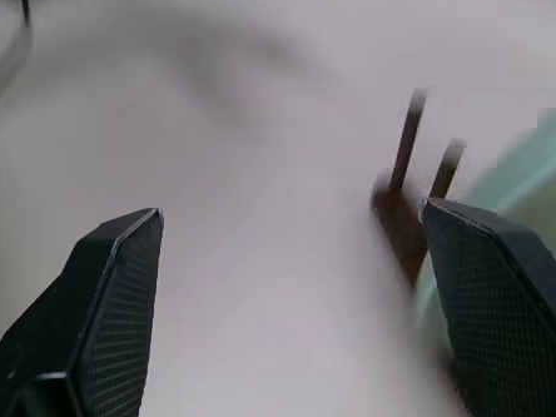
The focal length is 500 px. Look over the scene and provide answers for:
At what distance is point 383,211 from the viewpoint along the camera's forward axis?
0.311m

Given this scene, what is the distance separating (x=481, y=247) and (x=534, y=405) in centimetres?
2.4

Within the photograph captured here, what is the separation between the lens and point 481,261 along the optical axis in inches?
3.16

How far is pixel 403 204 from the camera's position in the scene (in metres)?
0.310

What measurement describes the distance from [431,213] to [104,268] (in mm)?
66

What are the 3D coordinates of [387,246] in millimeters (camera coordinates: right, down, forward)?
(69, 24, 321)

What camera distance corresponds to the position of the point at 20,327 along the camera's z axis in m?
0.062

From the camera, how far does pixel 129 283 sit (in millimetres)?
77

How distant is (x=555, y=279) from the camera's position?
7.0 centimetres

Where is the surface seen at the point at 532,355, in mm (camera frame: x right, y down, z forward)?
(33, 19, 67)

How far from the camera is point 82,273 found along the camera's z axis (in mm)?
69

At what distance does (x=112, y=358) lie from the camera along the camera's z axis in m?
0.068

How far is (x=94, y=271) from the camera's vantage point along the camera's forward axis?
69mm

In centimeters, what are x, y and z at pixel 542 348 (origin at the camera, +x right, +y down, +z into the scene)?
(3.4, 1.8, 6.5)
